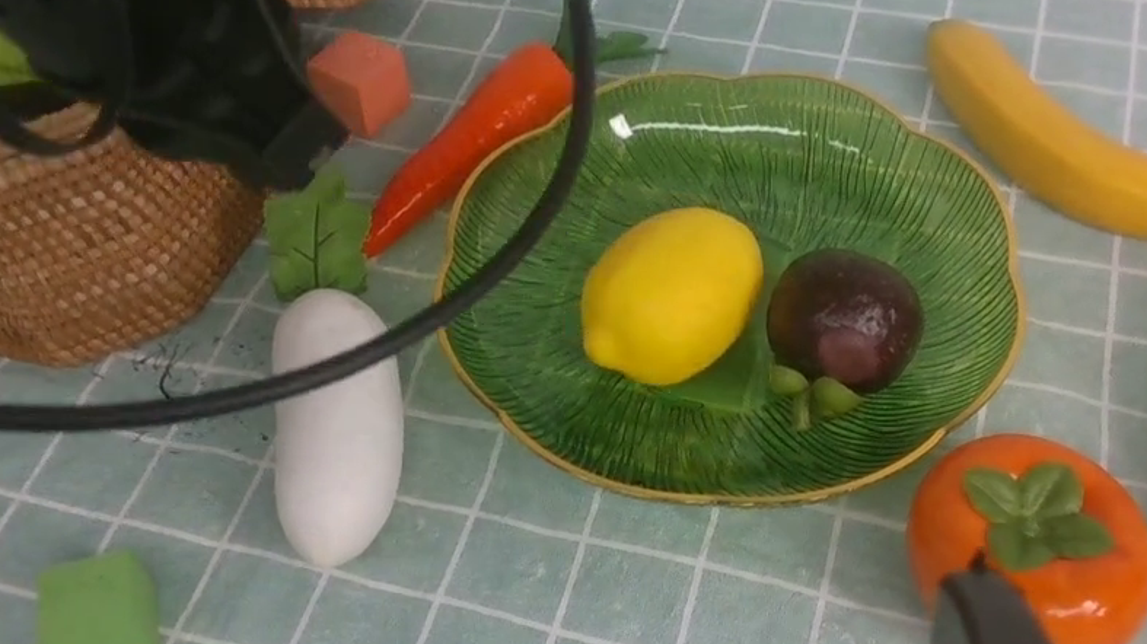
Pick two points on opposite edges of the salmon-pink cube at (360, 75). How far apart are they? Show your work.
Real size ~ 4.9 cm
Edges: (332, 42), (395, 117)
Apparent size = sqrt((395 - 332)**2 + (117 - 42)**2) = 98 px
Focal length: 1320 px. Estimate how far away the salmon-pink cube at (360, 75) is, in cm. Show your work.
Depth = focal length * real size / apparent size = 1320 * 4.9 / 98 = 66.0 cm
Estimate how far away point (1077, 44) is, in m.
0.70
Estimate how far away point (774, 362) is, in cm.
56.3
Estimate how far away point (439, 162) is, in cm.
64.3
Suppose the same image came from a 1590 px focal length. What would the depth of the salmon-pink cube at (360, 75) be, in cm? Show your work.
Depth = focal length * real size / apparent size = 1590 * 4.9 / 98 = 79.5 cm
